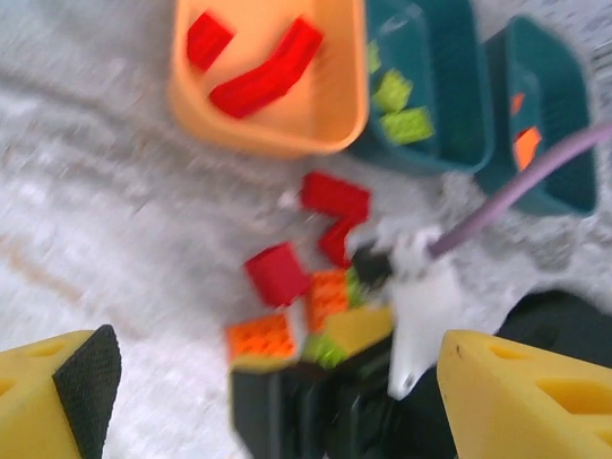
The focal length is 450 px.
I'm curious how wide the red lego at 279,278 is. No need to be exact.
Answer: I'd estimate 4 centimeters.
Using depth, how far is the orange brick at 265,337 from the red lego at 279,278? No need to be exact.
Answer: Somewhere around 4 centimeters.
